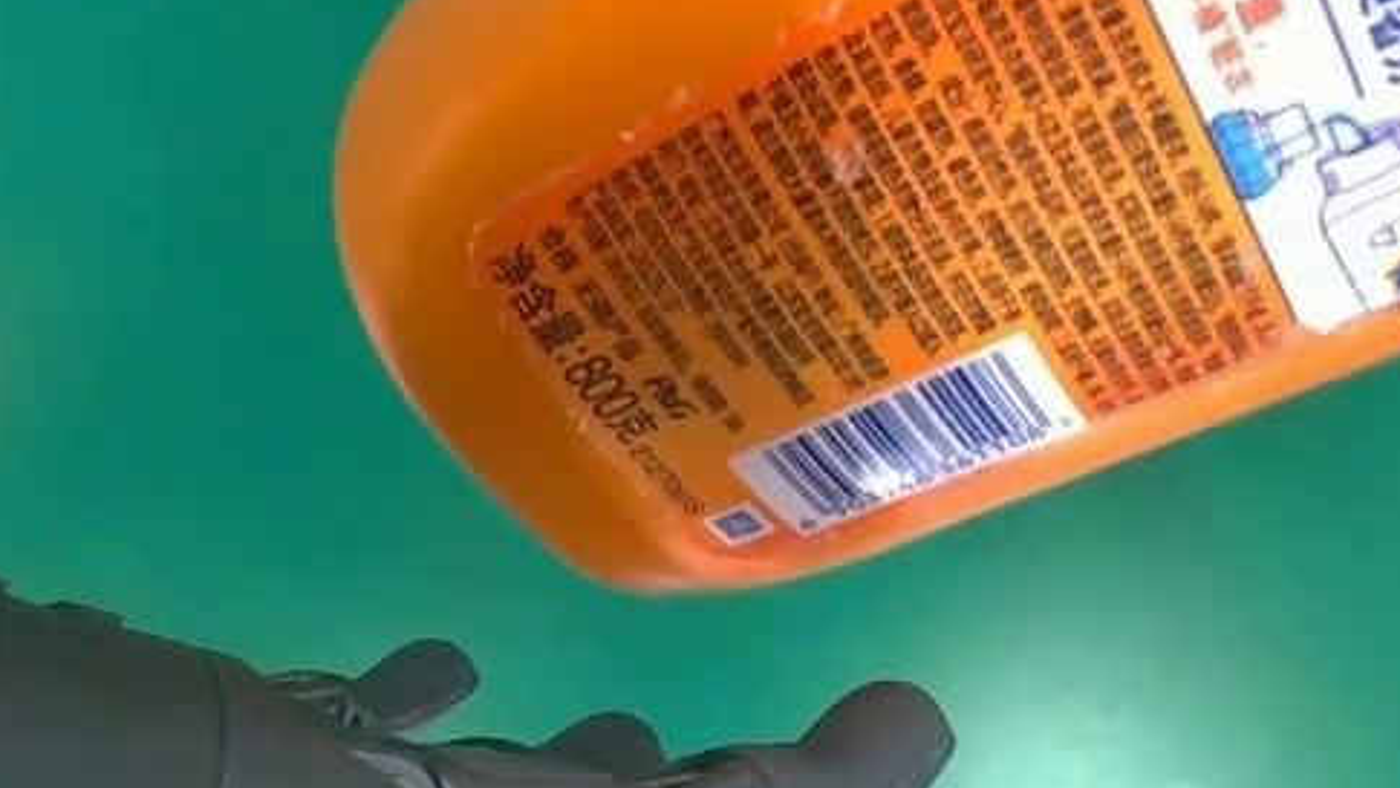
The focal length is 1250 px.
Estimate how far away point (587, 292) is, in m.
0.124
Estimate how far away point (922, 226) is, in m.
0.113
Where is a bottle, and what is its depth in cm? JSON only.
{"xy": [1005, 93], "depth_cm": 10.4}
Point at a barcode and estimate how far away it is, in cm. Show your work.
Position in the image: (982, 411)
Edges: (761, 498), (1056, 380)
Size in the image = √((1056 − 761)² + (498 − 380)²) = 318 px
Real size ≈ 3.4 cm
Distance = focal length × real size ÷ size in the image = 1250 × 3.4 ÷ 318 = 13.4 cm
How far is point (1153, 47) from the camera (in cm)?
9.9
